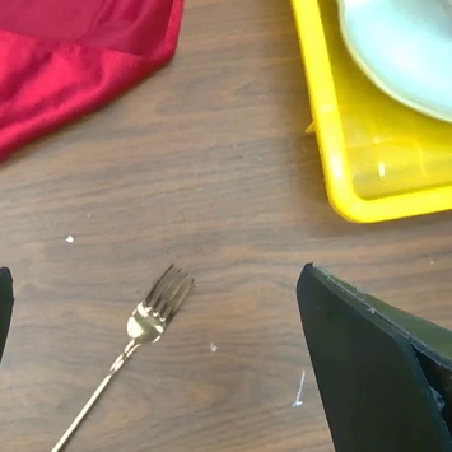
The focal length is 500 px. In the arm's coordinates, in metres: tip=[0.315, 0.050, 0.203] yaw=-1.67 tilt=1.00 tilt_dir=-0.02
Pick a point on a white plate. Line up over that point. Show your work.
White plate: at (404, 45)
Where the gripper would land: (193, 275)
Gap right in the picture ≈ 0.125 m
Gap up in the picture ≈ 0.129 m
Picture right, in the arm's axes = (cos(yaw), sin(yaw)) = (cos(-1.67), sin(-1.67)) = (-0.099, -0.995)
Picture up, in the arm's axes = (-sin(yaw), cos(yaw)) = (0.995, -0.099)
Move = gap right × picture right + gap up × picture up = 0.125 × (-0.099, -0.995) + 0.129 × (0.995, -0.099) = (0.116, -0.137) m
Target = tip + move = (0.315, 0.050) + (0.116, -0.137) = (0.431, -0.087) m
Distance to move = √(0.116² + (-0.137)²) = 0.180 m
Lined up before moving (within 0.02 m)? 0.180 ≥ 0.02, so no
